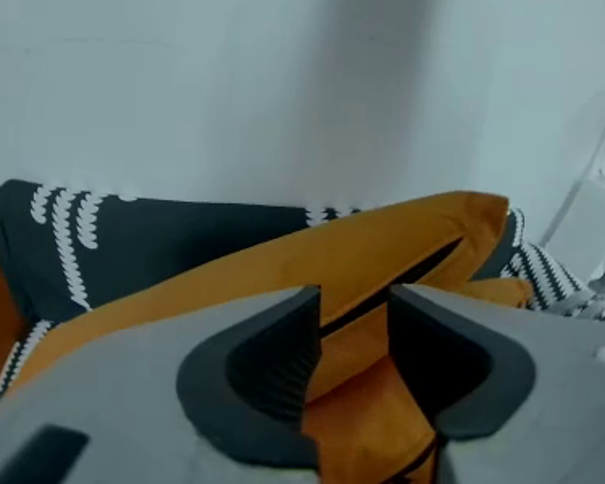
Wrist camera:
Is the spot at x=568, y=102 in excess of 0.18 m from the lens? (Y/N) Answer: Y
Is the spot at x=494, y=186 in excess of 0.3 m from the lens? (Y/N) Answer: Y
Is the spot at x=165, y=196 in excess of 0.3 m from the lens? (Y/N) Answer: Y
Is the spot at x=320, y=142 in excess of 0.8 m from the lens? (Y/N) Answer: N
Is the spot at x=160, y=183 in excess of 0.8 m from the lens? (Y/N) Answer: N
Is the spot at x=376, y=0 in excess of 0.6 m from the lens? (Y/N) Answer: N
